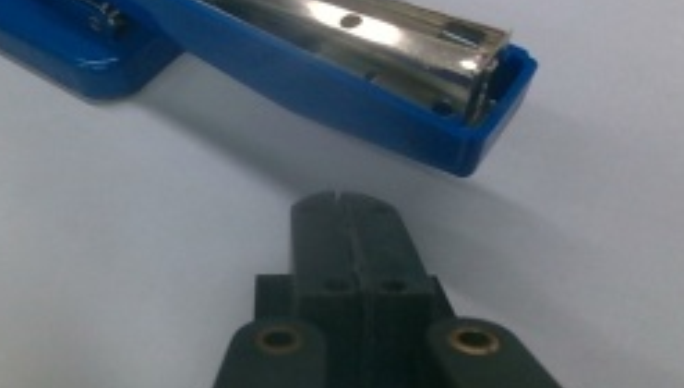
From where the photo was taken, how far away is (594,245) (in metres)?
0.131

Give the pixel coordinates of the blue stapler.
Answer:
(156, 4)

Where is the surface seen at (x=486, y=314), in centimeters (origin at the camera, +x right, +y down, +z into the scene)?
(2.8, 2.4, 12.0)

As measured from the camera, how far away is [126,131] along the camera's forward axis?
13.9 cm

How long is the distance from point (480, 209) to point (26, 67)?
11.8 centimetres

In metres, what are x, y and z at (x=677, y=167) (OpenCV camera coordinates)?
(0.075, -0.006, 0.144)

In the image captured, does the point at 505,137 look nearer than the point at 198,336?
No

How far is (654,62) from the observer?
0.163m

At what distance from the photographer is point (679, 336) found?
120 millimetres

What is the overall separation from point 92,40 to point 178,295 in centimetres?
6.7

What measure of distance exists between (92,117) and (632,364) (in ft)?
0.417

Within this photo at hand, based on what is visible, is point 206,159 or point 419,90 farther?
point 206,159

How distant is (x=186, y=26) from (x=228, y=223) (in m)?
0.042

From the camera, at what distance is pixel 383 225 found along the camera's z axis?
0.090 meters

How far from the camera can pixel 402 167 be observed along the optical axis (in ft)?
0.453

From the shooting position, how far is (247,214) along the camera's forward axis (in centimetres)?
12.9

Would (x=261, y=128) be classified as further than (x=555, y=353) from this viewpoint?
Yes

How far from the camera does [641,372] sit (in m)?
0.116
